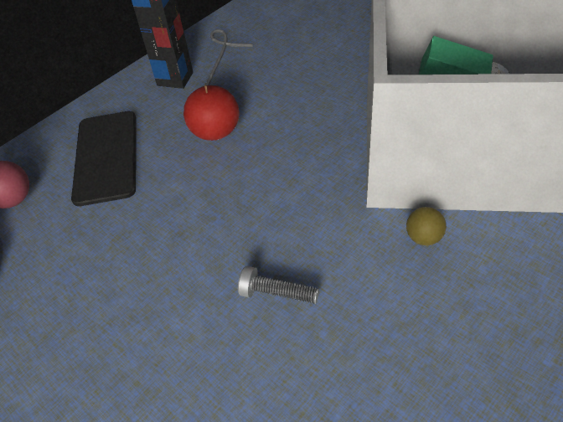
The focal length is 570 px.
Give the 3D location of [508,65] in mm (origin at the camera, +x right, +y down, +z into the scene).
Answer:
(276, -177, 698)

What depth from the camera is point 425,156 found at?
1.872ft

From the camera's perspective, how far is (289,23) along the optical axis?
89.4 cm

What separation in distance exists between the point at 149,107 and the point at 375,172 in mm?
356

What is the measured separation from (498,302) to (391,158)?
172 mm

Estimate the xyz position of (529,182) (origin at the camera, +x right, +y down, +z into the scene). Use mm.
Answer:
(251, -29, 584)

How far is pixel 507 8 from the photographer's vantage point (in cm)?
64.2

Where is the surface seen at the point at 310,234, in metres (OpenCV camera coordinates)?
(0.031, 0.025, 0.619)

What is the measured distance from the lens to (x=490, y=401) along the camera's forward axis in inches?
19.21

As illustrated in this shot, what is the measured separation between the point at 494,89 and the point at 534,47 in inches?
8.80

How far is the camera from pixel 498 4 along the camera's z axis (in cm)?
63.9

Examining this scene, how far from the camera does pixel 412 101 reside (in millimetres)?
520

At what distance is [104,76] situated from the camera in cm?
226.4

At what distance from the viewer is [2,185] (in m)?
0.640

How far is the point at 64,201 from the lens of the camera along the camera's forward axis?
0.680 meters

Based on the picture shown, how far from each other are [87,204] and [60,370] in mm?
210
